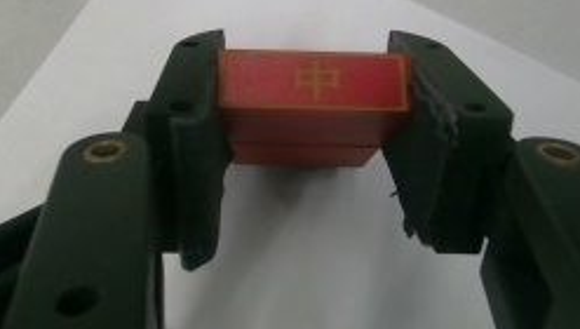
### Straight-line distance, the surface at (170, 203) to the surface at (376, 158)?
6.5 centimeters

### Depth of the surface at (367, 304) from the viewer?
12.6 centimeters

### Need to know the nearer one: the red stamp at (313, 104) or the surface at (564, 66).
the red stamp at (313, 104)

